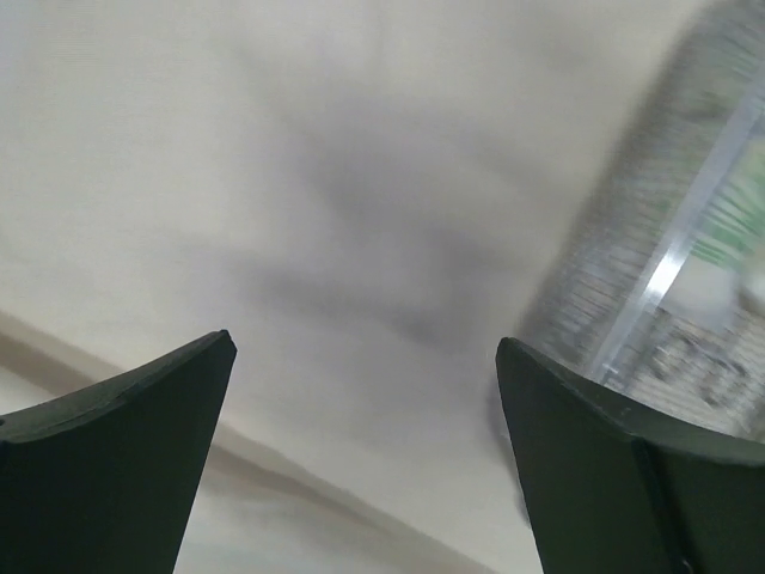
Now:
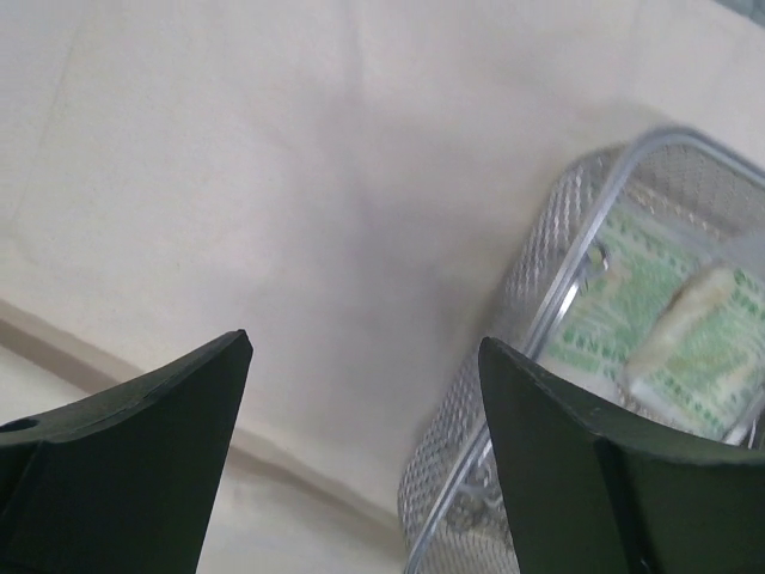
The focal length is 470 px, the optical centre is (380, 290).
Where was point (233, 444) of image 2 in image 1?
[231, 451]
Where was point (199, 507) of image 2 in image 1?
on the gripper
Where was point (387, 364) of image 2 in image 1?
[409, 373]
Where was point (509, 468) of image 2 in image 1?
on the gripper
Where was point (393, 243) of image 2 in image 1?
[425, 242]
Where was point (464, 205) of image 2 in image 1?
[508, 202]
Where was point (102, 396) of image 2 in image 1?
on the gripper
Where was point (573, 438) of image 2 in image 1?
on the gripper
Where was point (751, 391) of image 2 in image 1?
out of view
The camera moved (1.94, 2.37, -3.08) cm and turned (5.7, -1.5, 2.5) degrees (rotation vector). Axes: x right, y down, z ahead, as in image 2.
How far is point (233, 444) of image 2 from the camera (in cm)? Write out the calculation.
Same point in image 1: (231, 451)
Lens distortion: small
Corrected for the turn = (231, 451) rotated by (-5.7, 1.5, -2.5) degrees = (247, 510)
Shift in y = 510 - 444 = 66 px
Pixels from centre = 510 - 290 = 220 px
Depth = (focal length * move down - pixels from centre * move ahead) / shift = (470 * 2.37 - 220 * (-3.08)) / 66 = (1113.9 - (-677.6)) / 66 = 1791.5 / 66 = 27.1 cm
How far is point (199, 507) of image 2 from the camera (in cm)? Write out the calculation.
Same point in image 1: it moves with the camera, so can't triangulate
Depth: about 11.2 cm
